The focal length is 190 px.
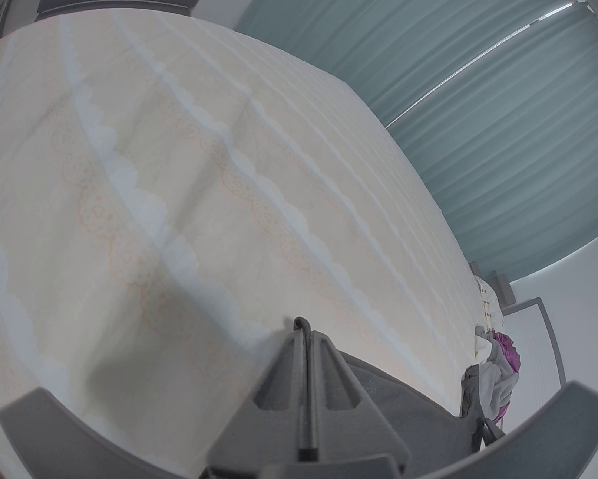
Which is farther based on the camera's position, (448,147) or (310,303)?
(448,147)

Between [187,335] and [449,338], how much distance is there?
1.299 feet

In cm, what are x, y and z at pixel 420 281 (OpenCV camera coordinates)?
(18.4, 6.5, 25.9)

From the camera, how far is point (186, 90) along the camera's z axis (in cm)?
12.5

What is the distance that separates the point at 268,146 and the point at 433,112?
1.43m

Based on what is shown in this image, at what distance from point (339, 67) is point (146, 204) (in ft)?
5.34

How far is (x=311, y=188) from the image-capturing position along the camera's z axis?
6.89 inches

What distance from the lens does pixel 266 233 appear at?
121 millimetres

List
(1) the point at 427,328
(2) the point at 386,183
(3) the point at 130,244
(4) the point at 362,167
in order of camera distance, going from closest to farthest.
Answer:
(3) the point at 130,244 < (1) the point at 427,328 < (4) the point at 362,167 < (2) the point at 386,183

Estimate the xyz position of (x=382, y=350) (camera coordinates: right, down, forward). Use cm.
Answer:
(7.1, 9.5, 14.3)

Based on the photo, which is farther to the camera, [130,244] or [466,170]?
[466,170]

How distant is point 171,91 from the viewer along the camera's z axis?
0.12 meters

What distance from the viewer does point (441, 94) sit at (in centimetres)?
86.7

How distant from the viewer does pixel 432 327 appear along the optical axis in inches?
8.95

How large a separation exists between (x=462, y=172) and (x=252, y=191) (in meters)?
1.54

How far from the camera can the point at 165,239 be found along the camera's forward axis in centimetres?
8.0

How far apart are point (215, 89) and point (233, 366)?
0.725 feet

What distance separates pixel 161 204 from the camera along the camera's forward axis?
0.09 metres

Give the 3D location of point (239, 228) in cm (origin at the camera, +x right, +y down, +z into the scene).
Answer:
(-3.5, -0.6, 10.9)

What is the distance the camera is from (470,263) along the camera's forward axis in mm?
1330

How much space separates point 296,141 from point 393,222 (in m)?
0.19

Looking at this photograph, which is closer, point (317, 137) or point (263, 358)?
point (263, 358)

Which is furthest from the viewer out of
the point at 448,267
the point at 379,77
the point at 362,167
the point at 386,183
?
the point at 379,77
